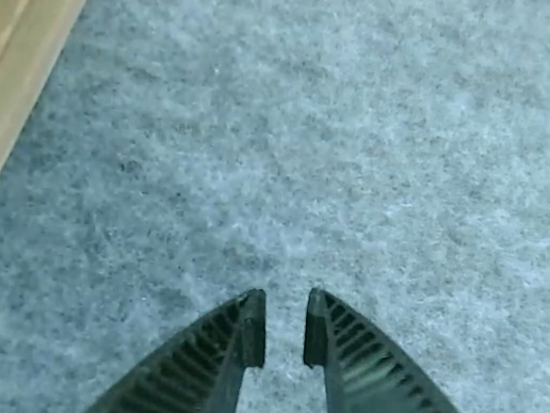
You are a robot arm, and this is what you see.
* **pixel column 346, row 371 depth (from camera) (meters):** 0.089
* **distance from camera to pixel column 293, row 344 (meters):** 0.142
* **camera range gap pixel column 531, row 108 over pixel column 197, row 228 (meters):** 0.027
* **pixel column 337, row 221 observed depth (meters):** 0.152
